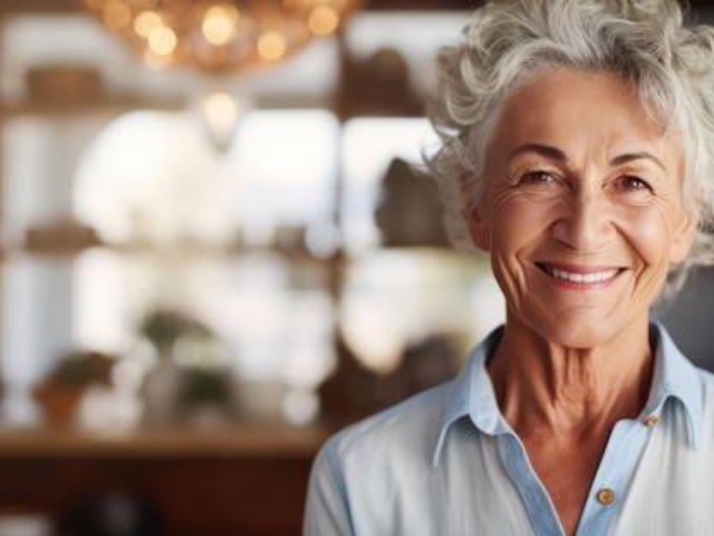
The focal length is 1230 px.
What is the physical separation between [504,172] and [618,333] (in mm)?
231

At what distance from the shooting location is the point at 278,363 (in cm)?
483

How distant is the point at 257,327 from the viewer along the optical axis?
4.87 m

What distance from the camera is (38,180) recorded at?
4874 millimetres

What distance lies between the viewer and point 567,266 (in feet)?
4.38

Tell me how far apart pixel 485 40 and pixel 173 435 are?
3.03 m

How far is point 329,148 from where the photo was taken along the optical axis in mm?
4902

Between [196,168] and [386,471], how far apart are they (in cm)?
354

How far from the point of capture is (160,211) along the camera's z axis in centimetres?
485

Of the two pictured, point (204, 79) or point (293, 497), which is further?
point (293, 497)

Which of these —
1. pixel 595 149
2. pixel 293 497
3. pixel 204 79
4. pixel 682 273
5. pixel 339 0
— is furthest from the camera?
pixel 293 497

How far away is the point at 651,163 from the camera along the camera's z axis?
4.38 feet

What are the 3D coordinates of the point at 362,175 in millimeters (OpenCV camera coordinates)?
(20, -352, 4692)

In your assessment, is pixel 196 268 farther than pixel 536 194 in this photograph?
Yes

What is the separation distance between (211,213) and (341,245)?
756 millimetres

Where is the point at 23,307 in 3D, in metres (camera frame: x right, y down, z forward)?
(-1.30, 0.15, 4.84)

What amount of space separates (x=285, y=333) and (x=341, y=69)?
3.66 ft

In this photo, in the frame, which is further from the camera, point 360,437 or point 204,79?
point 204,79

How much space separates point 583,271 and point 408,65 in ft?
10.3

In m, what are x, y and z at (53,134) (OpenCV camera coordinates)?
(-1.20, -0.53, 4.90)

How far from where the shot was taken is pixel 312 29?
2.87 m

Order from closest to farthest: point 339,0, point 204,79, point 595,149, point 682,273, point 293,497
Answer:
point 595,149
point 682,273
point 339,0
point 204,79
point 293,497

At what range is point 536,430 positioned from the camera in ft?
4.76
